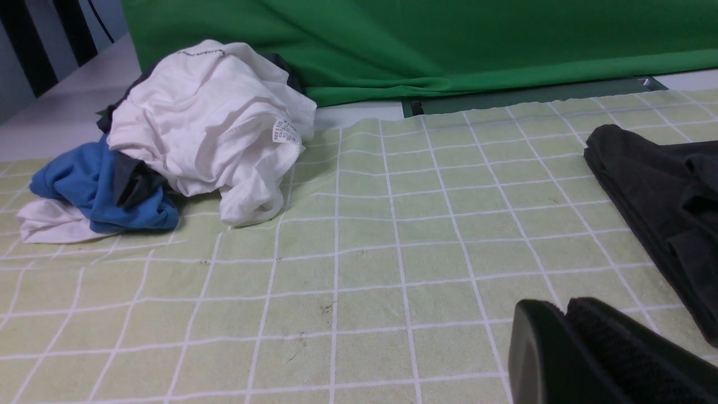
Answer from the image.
Could you work out the distance between the spot at pixel (647,119) and the shirt at pixel (662,202)? Answer: My estimate is 18.1cm.
What is the distance between the spot at pixel (645,264) and the spot at pixel (632,126), measured point to point? Answer: The distance is about 21.8cm.
Give me the direct distance from the spot at pixel (263,93) to the spot at pixel (300,380). Answer: Around 27.5cm.
ok so the shirt at pixel (662,202) and the spot at pixel (647,119), which one is further away from the camera in this shot Answer: The spot at pixel (647,119) is farther.
I'm checking: the spot at pixel (298,279) further than 84cm from the camera? (yes/no) Answer: No.
In terms of distance from the camera, by what margin does the spot at pixel (383,85) exceed the spot at pixel (632,126)? Answer: Around 12.4cm deeper.
Which is further into the scene, the spot at pixel (263,93) or the spot at pixel (645,264)? Answer: I think the spot at pixel (263,93).
Find the depth of the spot at pixel (300,380). Answer: That's 28.9cm.
